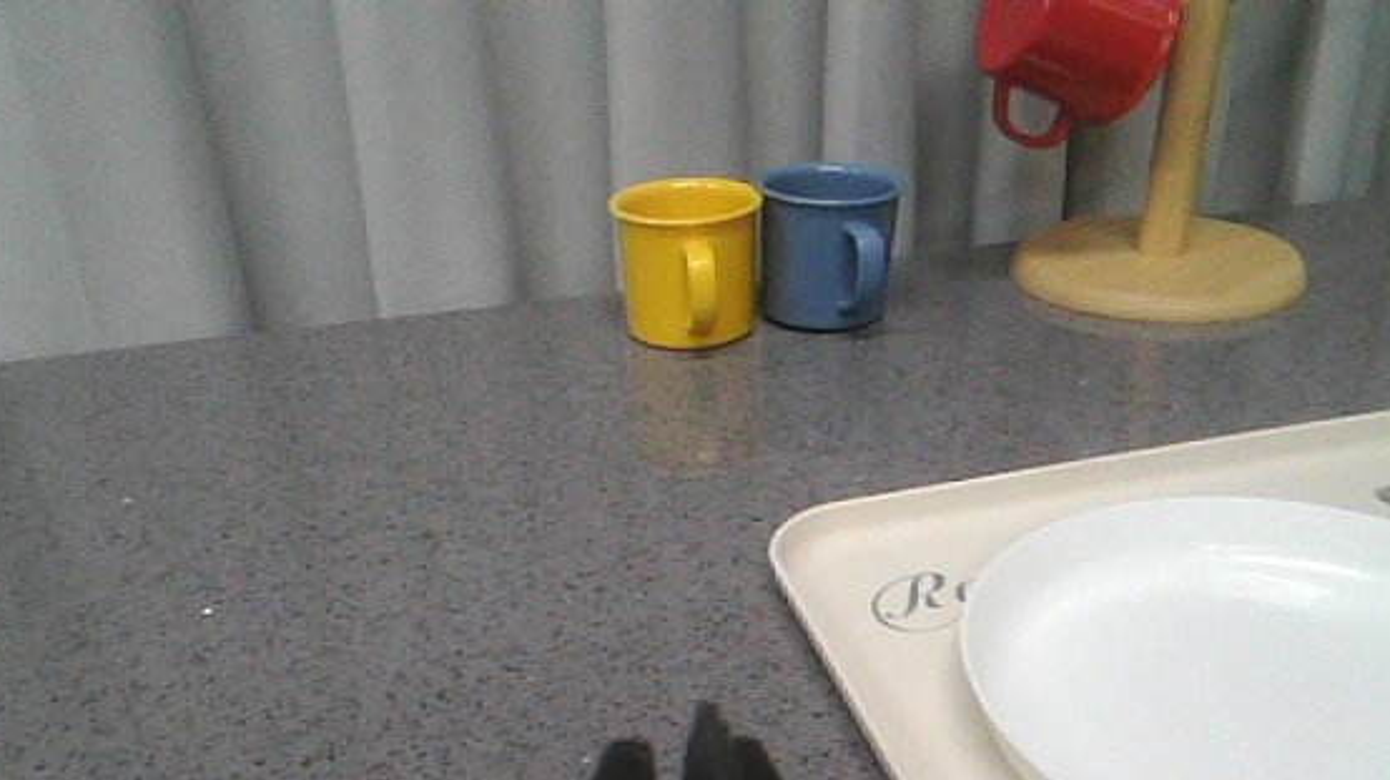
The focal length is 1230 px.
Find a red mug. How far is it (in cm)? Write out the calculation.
Location: (1092, 56)
Endpoints: (989, 73), (1160, 73)
Span in the image = 1160 - 989 = 171 px
Physical span ≈ 7.7 cm
Distance from the camera = focal length * physical span / span in the image = 1230 * 7.7 / 171 = 55.4 cm
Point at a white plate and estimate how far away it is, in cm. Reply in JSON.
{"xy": [1235, 688], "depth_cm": 36.1}
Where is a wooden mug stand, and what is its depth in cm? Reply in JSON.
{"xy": [1170, 264], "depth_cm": 65.8}
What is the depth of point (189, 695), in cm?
38.6
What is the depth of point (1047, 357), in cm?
59.0
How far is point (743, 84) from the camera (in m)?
0.670
